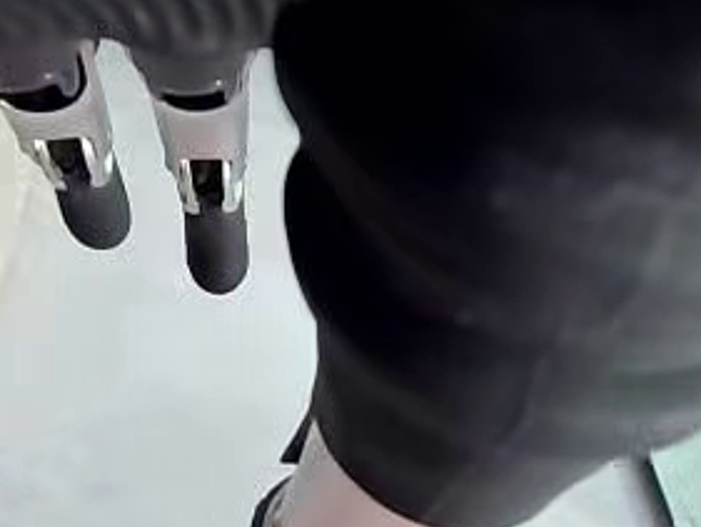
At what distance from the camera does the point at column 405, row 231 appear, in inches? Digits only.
2.3
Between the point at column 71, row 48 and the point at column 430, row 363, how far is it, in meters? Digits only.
0.075
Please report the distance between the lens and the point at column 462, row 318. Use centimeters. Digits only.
6.2
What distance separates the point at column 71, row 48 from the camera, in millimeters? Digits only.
110
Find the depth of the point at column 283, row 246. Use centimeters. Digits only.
36.5
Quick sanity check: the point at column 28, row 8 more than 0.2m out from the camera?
No
